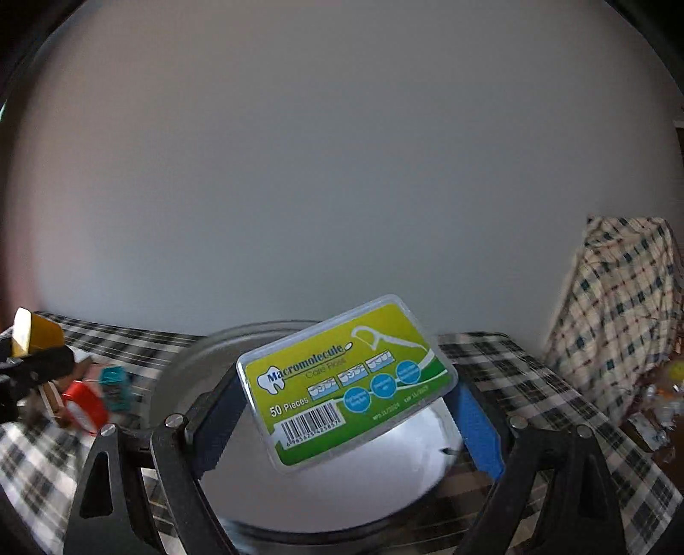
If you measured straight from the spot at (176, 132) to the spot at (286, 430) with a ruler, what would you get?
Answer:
Roughly 43.9 cm in a straight line.
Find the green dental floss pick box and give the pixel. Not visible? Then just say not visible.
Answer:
(346, 378)
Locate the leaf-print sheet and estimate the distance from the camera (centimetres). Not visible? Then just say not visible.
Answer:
not visible
